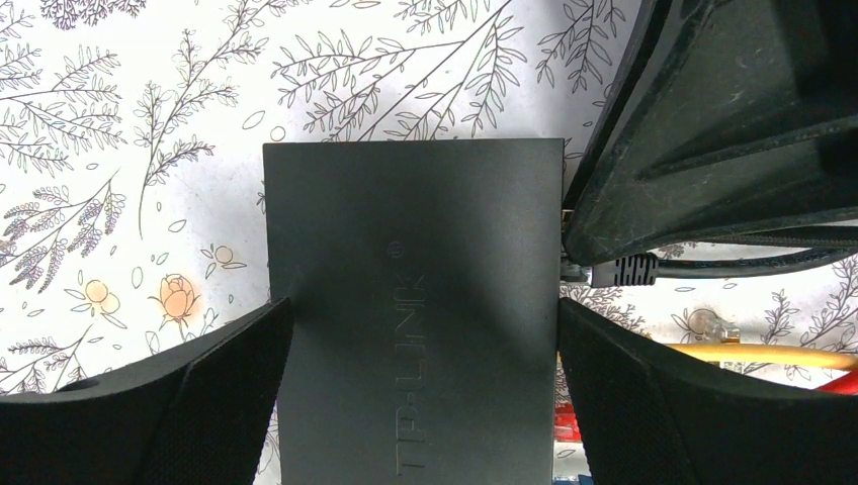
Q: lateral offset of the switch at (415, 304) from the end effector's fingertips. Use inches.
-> Left 0.1 inches
